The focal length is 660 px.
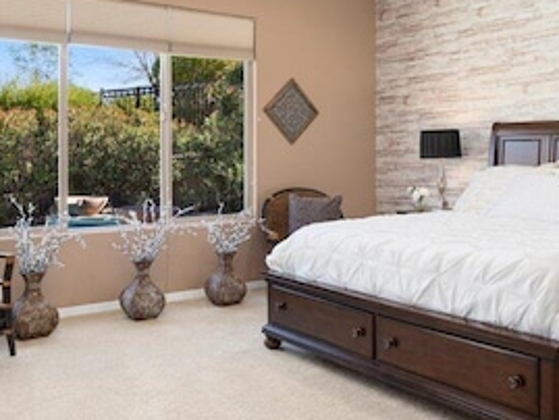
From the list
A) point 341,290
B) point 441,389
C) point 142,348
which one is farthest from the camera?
point 142,348

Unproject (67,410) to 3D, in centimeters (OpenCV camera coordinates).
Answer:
(-102, 97, 344)

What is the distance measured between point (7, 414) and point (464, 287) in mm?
2272

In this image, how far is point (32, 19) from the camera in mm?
5094

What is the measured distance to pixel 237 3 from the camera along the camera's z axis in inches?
235

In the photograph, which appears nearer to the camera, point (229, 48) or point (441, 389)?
point (441, 389)

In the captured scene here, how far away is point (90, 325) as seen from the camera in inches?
201

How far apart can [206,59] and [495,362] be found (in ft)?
13.2

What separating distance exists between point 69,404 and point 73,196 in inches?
90.6

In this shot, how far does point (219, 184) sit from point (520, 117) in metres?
2.77

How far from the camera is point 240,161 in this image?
6.25 meters

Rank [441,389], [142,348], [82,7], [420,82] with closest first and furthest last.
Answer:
[441,389], [142,348], [82,7], [420,82]

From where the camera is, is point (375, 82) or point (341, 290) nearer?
point (341, 290)

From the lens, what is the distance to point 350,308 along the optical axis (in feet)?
12.1

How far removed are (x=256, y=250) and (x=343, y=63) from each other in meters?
2.12

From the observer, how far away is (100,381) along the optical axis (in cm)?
385

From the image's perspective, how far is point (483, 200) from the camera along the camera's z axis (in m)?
4.86

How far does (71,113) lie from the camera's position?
17.7 feet

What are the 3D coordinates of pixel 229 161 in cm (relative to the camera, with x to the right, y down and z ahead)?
(-44, -46, 621)

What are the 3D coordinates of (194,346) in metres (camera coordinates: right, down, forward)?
(-0.54, 0.88, 4.48)

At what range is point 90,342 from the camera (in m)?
4.66

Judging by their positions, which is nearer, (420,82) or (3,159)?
(3,159)

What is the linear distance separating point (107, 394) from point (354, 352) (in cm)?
132
